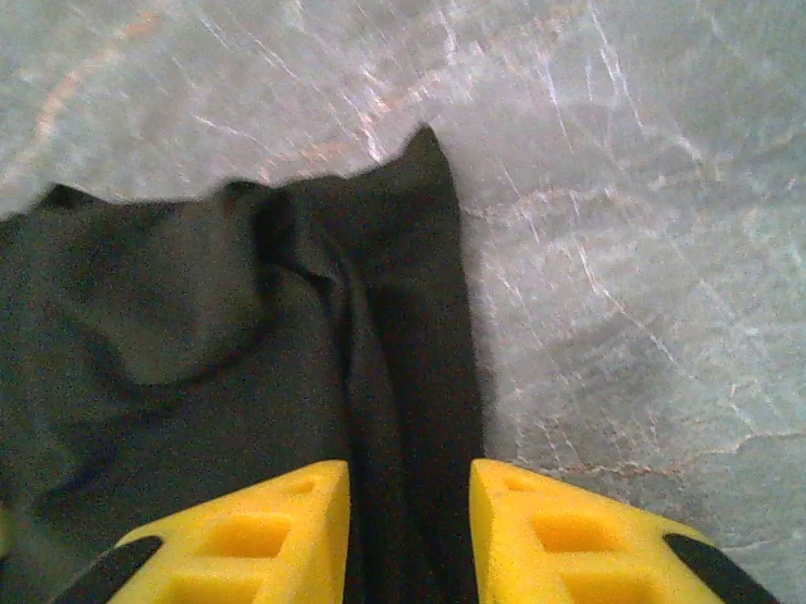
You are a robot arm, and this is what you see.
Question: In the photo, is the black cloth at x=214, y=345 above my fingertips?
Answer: Yes.

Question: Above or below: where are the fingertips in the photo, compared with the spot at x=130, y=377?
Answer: The fingertips appear below the spot at x=130, y=377 in the photo.

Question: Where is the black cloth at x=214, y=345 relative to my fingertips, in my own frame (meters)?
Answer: You'd move 0.054 meters to the left, 0.001 meters up and 0.049 meters forward.

